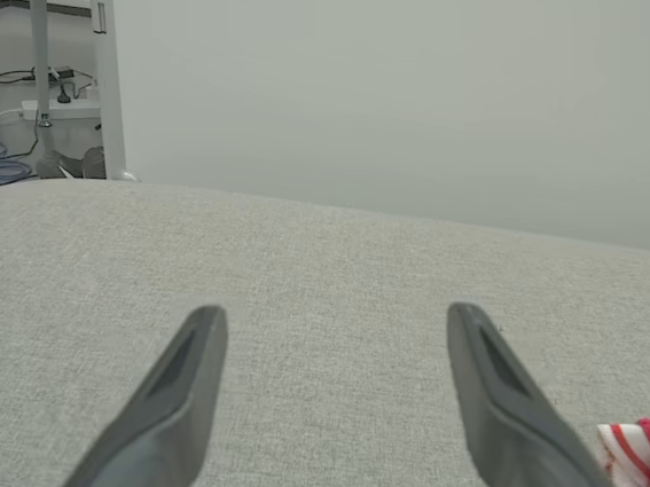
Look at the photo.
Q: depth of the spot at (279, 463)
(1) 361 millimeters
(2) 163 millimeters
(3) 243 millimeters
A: 3
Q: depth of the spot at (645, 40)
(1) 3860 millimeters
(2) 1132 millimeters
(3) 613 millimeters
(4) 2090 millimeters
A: 3
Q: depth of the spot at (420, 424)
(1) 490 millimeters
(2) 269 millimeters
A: 2
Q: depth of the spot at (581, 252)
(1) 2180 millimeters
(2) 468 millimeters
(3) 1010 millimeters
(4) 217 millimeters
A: 2
